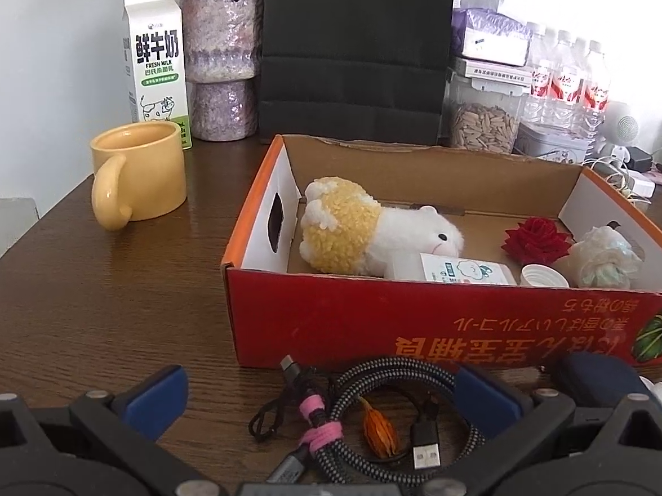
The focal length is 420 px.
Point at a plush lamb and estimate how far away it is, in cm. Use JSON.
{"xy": [371, 232], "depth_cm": 28.8}
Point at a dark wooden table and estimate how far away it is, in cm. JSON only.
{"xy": [43, 295], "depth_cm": 28.7}
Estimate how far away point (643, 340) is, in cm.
22.3
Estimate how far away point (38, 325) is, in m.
0.258
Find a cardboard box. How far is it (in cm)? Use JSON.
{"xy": [460, 322], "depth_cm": 21.1}
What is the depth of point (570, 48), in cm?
54.6
